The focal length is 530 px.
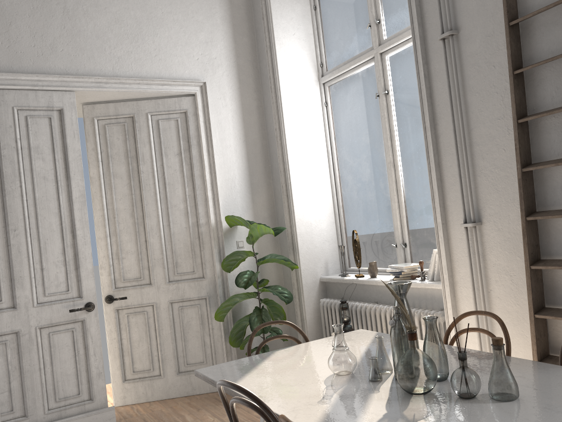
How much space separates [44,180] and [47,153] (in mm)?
225

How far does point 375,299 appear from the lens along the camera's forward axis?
14.8ft

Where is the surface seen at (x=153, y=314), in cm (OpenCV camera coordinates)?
(-119, 96, 494)

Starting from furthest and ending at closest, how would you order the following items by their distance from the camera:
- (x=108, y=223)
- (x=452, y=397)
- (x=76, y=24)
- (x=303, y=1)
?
(x=303, y=1), (x=108, y=223), (x=76, y=24), (x=452, y=397)

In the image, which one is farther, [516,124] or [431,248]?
[431,248]

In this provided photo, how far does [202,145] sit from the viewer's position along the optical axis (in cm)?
502

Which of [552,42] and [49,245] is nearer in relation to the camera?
[552,42]

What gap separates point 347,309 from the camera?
410cm

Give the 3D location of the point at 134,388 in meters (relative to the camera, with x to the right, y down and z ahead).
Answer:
(-1.35, 1.64, 4.87)

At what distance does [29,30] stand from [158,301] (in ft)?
8.41

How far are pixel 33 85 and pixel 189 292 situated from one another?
222 cm

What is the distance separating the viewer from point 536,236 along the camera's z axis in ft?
9.16

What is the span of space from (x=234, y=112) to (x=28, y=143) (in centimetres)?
188

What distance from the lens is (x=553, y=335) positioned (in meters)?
2.79

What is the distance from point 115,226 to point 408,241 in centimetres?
266

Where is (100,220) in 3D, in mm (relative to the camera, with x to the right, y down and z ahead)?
(-1666, 86, 4908)

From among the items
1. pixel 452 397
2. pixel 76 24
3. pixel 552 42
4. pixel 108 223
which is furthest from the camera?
pixel 108 223

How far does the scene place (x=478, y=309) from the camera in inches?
126

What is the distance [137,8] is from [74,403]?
3.48m

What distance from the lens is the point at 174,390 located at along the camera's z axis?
193 inches

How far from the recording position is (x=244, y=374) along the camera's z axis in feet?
8.40

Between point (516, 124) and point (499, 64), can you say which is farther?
point (499, 64)

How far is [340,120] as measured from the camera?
16.8 ft
